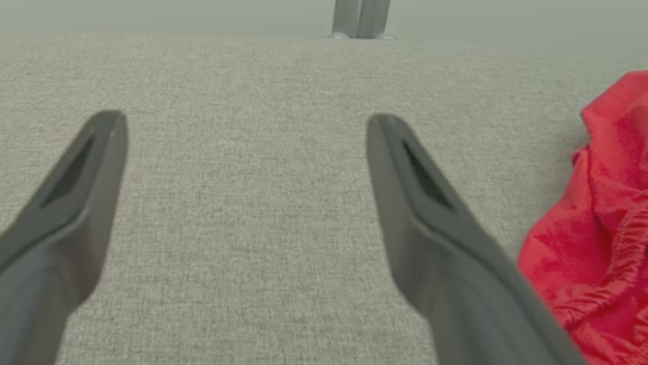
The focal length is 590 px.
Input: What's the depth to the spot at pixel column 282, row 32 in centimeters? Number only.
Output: 79.6
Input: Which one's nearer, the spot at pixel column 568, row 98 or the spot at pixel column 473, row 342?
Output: spot at pixel column 473, row 342
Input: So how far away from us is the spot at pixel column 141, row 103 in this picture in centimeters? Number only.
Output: 35.8
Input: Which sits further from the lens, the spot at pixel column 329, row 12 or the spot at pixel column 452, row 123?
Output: spot at pixel column 329, row 12
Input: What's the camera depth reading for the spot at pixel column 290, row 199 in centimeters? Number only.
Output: 30.0
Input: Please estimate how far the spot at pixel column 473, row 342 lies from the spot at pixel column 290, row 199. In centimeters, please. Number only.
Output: 23.0
